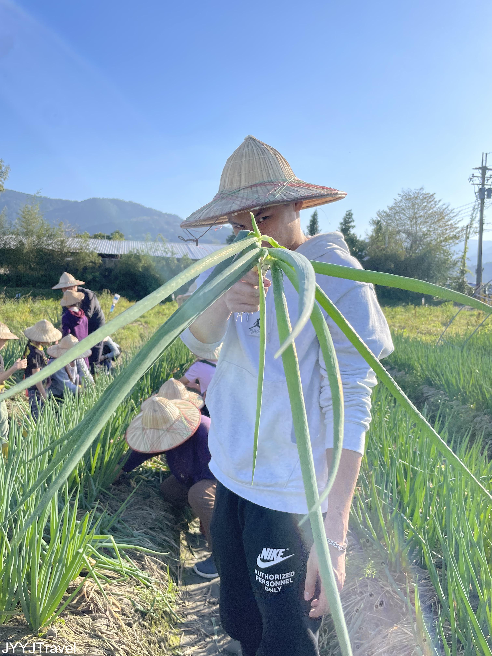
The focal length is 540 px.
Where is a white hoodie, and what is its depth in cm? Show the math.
Position in the image: (275, 395)
Opposite edges: (240, 496), (348, 250)
Size in the image = sqrt((348 - 240)^2 + (496 - 250)^2) = 269 px
Real size: about 72.3 cm
Distance from the camera = focal length * real size / size in the image = 540 * 72.3 / 269 = 145.1 cm
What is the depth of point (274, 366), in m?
1.461
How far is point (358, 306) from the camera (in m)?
1.338
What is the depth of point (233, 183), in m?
1.471
